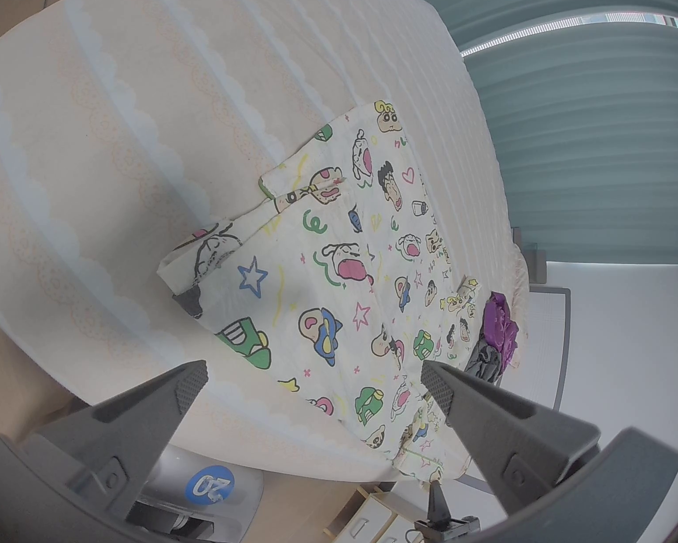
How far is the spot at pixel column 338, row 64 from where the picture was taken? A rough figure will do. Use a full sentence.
From where the picture was taken, the spot at pixel column 338, row 64 is about 8 inches away.
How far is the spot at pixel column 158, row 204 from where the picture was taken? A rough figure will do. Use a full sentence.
From where the picture was taken, the spot at pixel column 158, row 204 is about 4 inches away.
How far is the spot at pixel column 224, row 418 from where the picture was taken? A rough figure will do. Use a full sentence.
From where the picture was taken, the spot at pixel column 224, row 418 is about 6 inches away.
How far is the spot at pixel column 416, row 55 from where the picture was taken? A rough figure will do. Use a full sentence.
From where the picture was taken, the spot at pixel column 416, row 55 is about 15 inches away.
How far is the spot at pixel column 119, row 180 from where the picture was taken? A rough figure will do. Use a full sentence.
From where the picture was taken, the spot at pixel column 119, row 180 is about 3 inches away.
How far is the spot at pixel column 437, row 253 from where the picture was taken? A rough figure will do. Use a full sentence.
From where the picture was taken, the spot at pixel column 437, row 253 is about 15 inches away.
